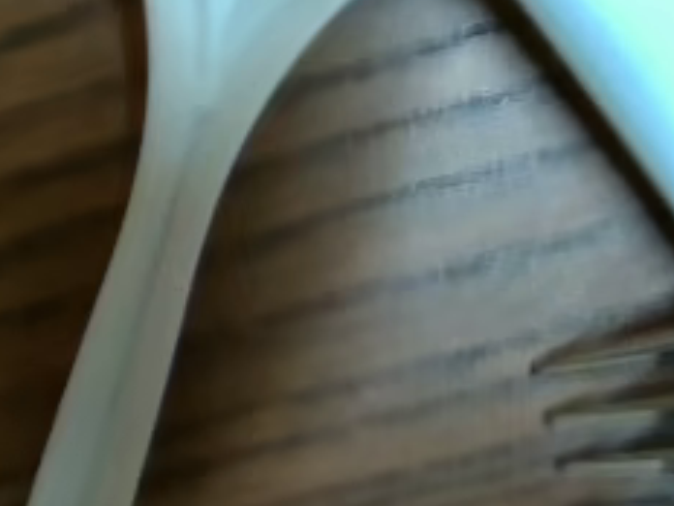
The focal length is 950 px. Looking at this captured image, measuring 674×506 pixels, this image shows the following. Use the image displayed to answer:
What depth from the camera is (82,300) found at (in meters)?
0.098

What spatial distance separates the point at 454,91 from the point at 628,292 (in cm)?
2.7

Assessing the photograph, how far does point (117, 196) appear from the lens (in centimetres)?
9.6

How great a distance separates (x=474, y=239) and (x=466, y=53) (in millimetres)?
18

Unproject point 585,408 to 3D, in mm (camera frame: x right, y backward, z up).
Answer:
(25, -103, -16)

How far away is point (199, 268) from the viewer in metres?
0.098

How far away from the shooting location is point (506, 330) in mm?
101

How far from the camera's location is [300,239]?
0.098 m

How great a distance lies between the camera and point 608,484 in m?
0.105

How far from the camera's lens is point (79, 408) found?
0.326 ft

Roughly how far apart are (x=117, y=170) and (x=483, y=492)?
0.052 m

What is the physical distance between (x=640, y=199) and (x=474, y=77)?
0.066 ft

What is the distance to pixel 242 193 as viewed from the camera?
0.318 ft

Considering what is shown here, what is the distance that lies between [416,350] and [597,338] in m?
0.018

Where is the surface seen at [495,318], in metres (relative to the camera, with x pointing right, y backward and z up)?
(0.016, -0.101, -0.007)

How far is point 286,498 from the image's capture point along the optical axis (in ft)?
0.337

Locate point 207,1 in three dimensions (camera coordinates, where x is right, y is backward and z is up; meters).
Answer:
(-0.012, -0.086, 0.022)
